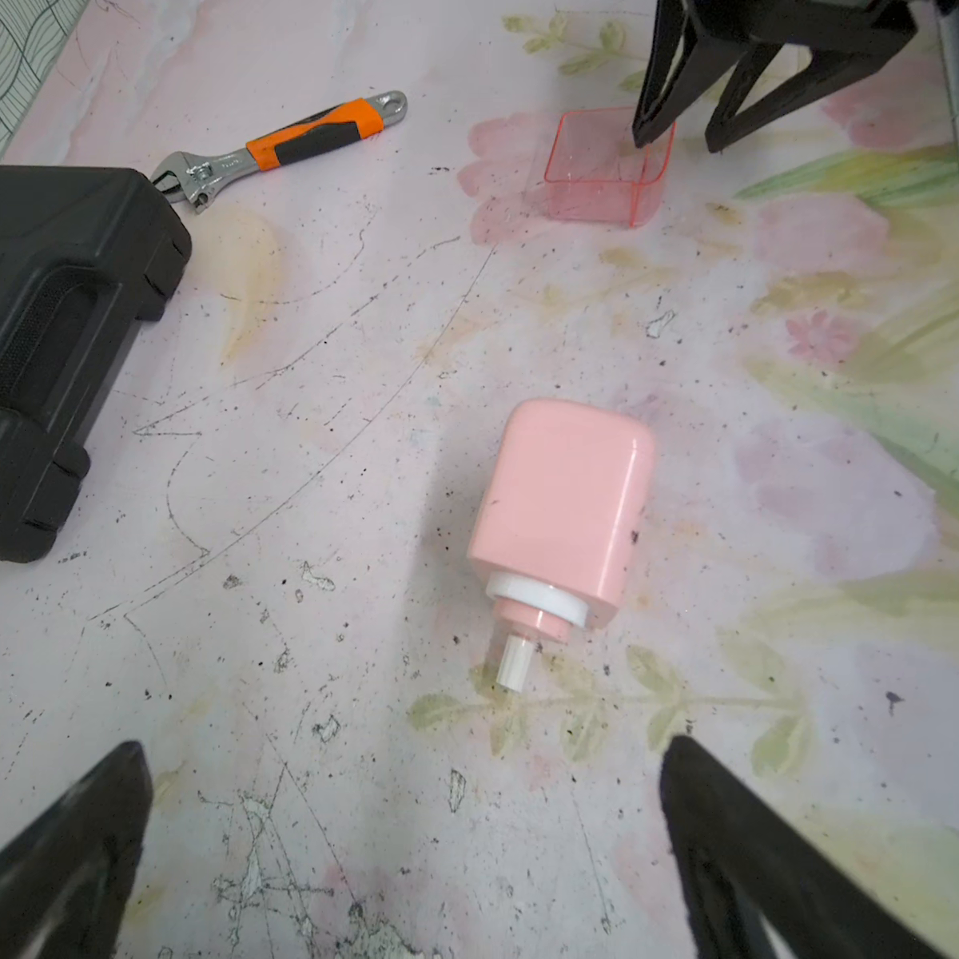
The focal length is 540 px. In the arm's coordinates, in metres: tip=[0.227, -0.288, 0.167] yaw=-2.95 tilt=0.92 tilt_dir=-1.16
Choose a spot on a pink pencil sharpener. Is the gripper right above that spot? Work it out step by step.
Pink pencil sharpener: pixel (559, 506)
Going straight down, the gripper lands at: (505, 743)
Gap right in the picture: about 0.032 m
Gap up in the picture: about 0.069 m
Picture right, in the arm's axes = (cos(yaw), sin(yaw)) = (cos(-2.95), sin(-2.95)) = (-0.982, -0.190)
Picture up, in the arm's axes = (-sin(yaw), cos(yaw)) = (0.190, -0.982)
Move = gap right * picture right + gap up * picture up = 0.032 * (-0.982, -0.190) + 0.069 * (0.190, -0.982) = (-0.018, -0.074) m
New position = tip + move = (0.227, -0.288) + (-0.018, -0.074) = (0.209, -0.362) m
Distance to move = sqrt((-0.018)^2 + (-0.074)^2) = 0.076 m
Lined up (within 0.02 m)? 0.076 >= 0.02, so no
